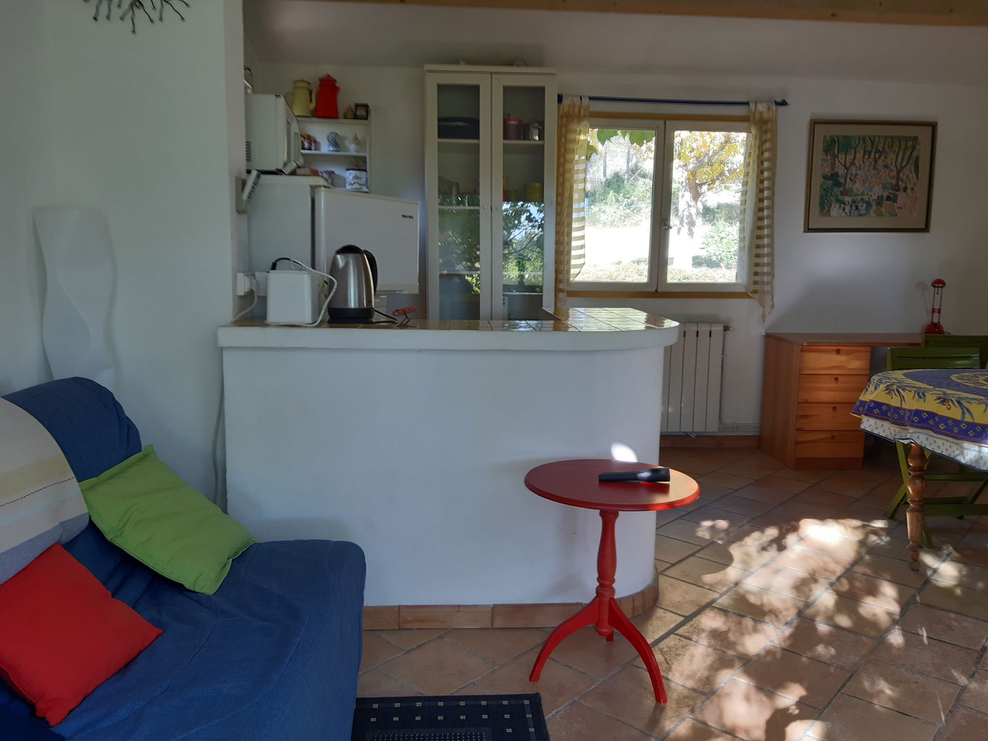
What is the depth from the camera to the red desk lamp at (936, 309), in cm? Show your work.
Edge pixels: (936, 278), (934, 334)
Physical size across the line of sight ≈ 35.6 cm
Apparent size = √((936 − 934)² + (334 − 278)²) = 56 px
Focal length ≈ 740 px
Distance from the camera = focal length × physical size / apparent size = 740 × 35.6 / 56 = 470.4 cm
